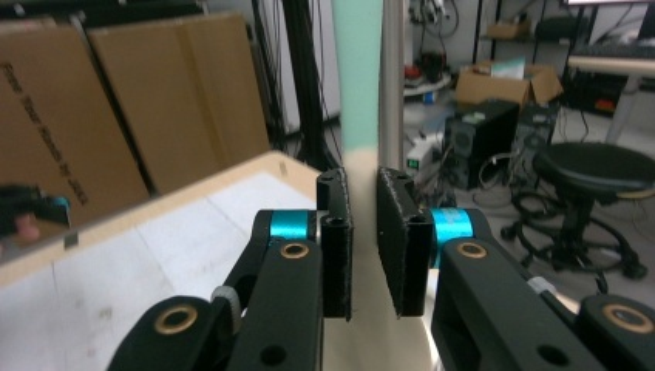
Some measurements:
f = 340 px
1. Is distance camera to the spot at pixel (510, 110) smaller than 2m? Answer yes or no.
yes
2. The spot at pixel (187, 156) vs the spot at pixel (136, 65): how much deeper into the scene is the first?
By about 0.30m.
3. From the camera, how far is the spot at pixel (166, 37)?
The camera is 1.64m from the spot at pixel (166, 37).
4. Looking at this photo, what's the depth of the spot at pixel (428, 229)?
I'd estimate 0.08m.
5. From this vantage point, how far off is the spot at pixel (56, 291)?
The depth is 0.47m.
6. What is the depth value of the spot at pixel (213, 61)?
It's roughly 1.81m from the lens.
